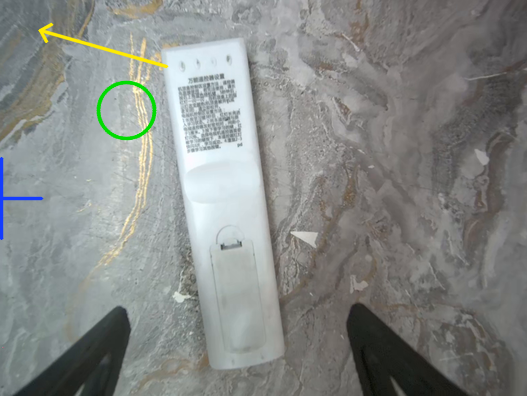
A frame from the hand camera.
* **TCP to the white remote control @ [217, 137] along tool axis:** 65 mm.
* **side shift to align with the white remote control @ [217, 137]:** Left: 9 mm.
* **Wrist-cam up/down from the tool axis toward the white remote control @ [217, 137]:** Up.
